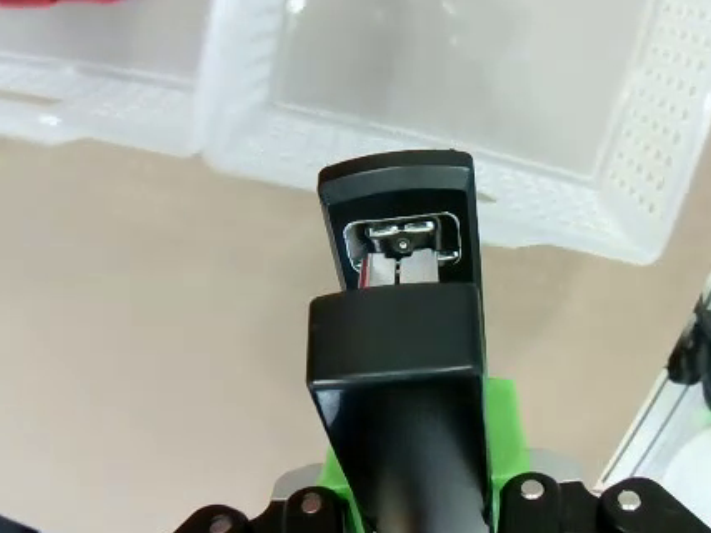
**Question:** Guess how far the stapler at pixel (403, 388) is from the lens.
**Answer:** 0.090 m.

**Question:** Guess how far the spot at pixel (576, 393) is from the lens.
**Answer:** 0.390 m.

**Question:** Guess how far the spot at pixel (235, 55) is from the lens.
**Answer:** 0.246 m.

**Question:** Guess how far the spot at pixel (183, 467) is from the lens.
**Answer:** 0.441 m.

**Question:** Guess how far the spot at pixel (453, 54) is from the lens.
**Answer:** 0.297 m.

**Question:** Guess how far the spot at pixel (225, 75) is from the lens.
**Answer:** 0.242 m.

**Question:** Is the spot at pixel (468, 62) farther from the camera than the spot at pixel (19, 390), or is it the other way around?
**Answer:** The spot at pixel (19, 390).

**Question:** In the actual world, the spot at pixel (453, 54) is how far from the stapler at pixel (403, 388)?
**Answer:** 0.247 m.

